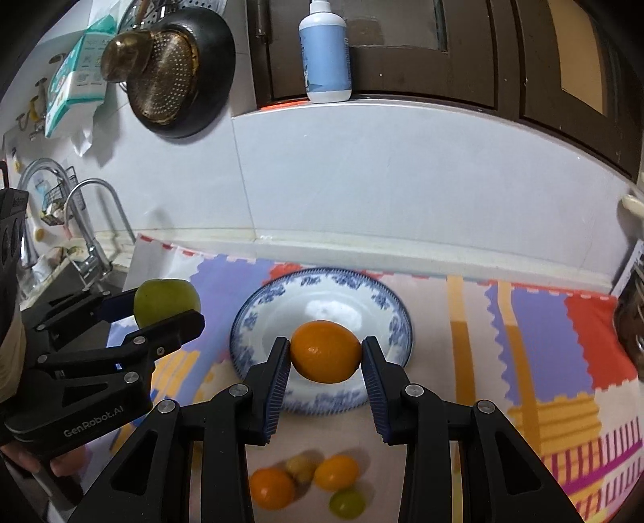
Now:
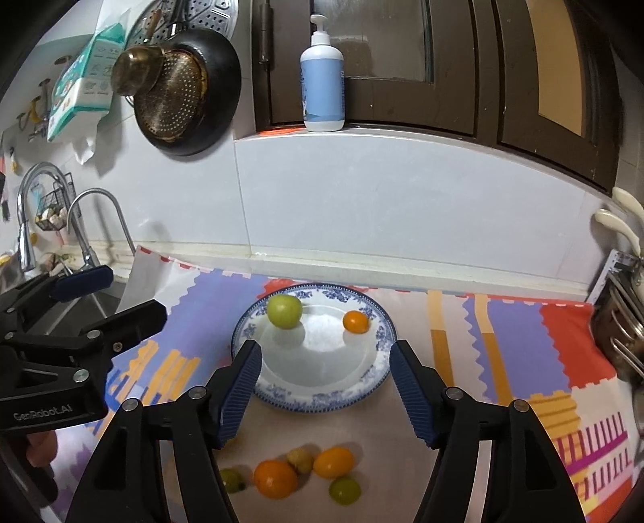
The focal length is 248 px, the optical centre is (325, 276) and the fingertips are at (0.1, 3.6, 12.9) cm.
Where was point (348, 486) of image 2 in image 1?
[351, 499]
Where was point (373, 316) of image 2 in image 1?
[386, 305]
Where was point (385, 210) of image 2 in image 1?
[400, 187]
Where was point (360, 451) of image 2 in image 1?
[366, 459]
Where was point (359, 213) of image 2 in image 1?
[371, 190]
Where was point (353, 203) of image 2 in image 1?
[364, 179]
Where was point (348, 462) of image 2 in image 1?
[352, 473]
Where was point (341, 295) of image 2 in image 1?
[352, 281]
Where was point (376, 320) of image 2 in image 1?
[389, 310]
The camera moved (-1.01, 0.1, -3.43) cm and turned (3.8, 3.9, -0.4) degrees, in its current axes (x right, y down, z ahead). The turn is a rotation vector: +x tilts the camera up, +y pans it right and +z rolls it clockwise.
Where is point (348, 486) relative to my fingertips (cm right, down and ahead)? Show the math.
Same point in image 1: (351, 499)
Lens distortion: too large to triangulate
Depth ~ 15.7 cm
Right of the camera ~ 2.0 cm
Down from the camera ~ 18.2 cm
From the fingertips = (right, down, depth) - fingertips = (2.0, 18.2, 15.7) - (0.1, 3.6, 12.9) = (1.9, 14.6, 2.8) cm
If I closed now, would that point be between the fingertips? no
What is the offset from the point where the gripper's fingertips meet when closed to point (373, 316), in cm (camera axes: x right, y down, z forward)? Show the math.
Same point in image 1: (386, 305)
Lens distortion: small
With the camera's turn undone = (386, 305) rotated by (-3.8, -3.9, 0.4) degrees = (369, 322)
Shift in y = 322 - 316 = 6 px, too small to triangulate
Depth ~ 34.8 cm
Right of the camera = (x - centre x) * depth / focal length = (373 - 325) * 34.8 / 248 = 6.7 cm
Down from the camera = (y - centre y) * depth / focal length = (316 - 276) * 34.8 / 248 = 5.6 cm
From the fingertips = (right, down, depth) - fingertips = (6.7, 5.6, 34.8) - (0.1, 3.6, 12.9) = (6.6, 2.0, 21.9) cm
If I closed now, would that point be between the fingertips? no
